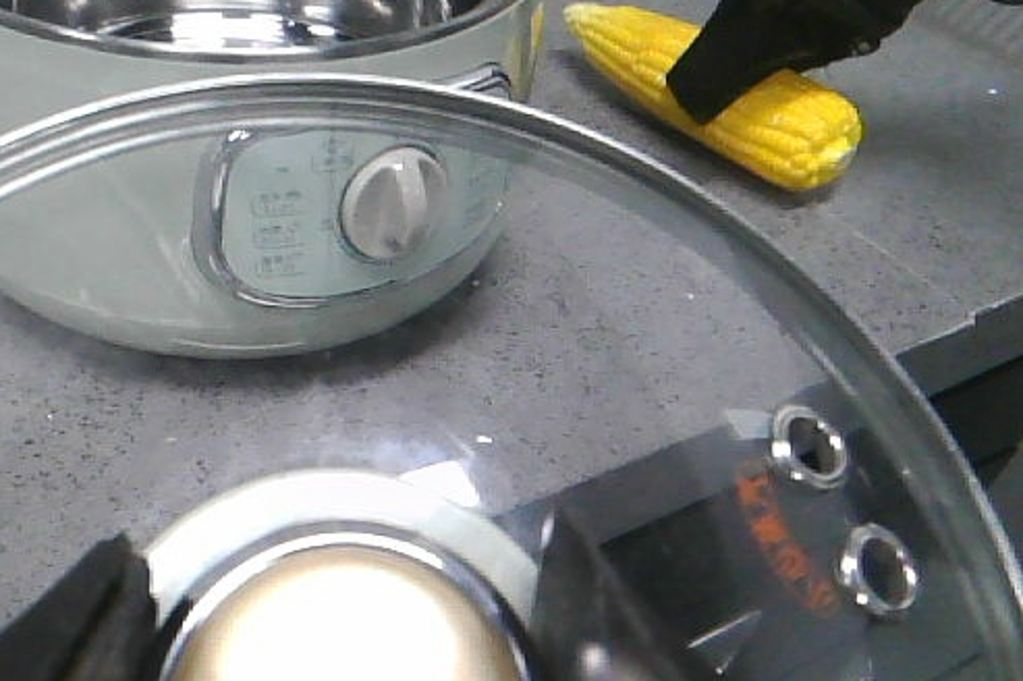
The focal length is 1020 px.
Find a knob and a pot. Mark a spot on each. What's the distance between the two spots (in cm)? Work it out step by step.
Knob: at (393, 204), depth: about 32.9 cm
Pot: at (301, 241), depth: about 33.4 cm
Offset in the image plane: about 3.2 cm
Depth offset = 33.4 - 32.9 = 0.5 cm
Total distance = sqrt(offset in the image plane^2 + depth offset^2) = sqrt(3.2^2 + 0.5^2) = 3.2 cm
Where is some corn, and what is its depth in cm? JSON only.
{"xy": [793, 131], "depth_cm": 48.9}
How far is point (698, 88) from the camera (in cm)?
51.6
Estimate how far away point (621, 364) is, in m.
0.42
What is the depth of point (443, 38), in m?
0.32
